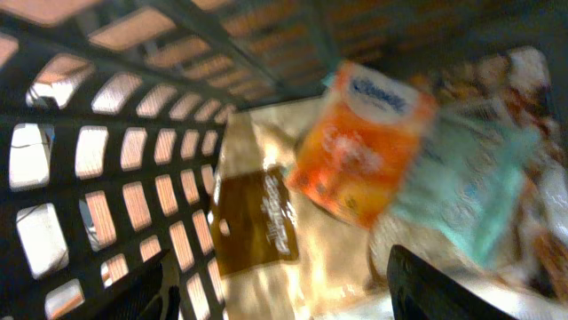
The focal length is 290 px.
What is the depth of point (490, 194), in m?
0.14
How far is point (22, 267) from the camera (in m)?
0.10
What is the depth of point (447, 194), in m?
0.15
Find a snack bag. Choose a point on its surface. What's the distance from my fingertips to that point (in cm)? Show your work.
Where the fingertips would meet: pixel (282, 262), depth ≈ 9.5 cm
Snack bag: pixel (361, 143), depth ≈ 14.2 cm
Ahead = object depth − fingertip depth = 14.2 − 9.5 = 4.7 cm
Right of the fingertips ≈ 3.9 cm
Down from the fingertips ≈ -4.2 cm
Straight-line distance = √(ahead² + right² + down²) = √(4.7² + 3.9² + (-4.2)²) = 7.4 cm
